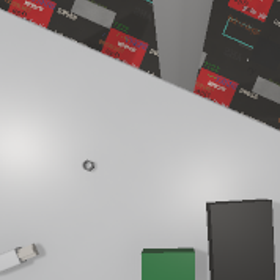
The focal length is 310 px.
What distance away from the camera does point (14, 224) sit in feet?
1.036

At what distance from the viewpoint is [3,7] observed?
1.209 meters

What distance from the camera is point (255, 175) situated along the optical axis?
0.298 m

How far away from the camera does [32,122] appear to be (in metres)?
0.331

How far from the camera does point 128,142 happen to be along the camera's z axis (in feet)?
1.040
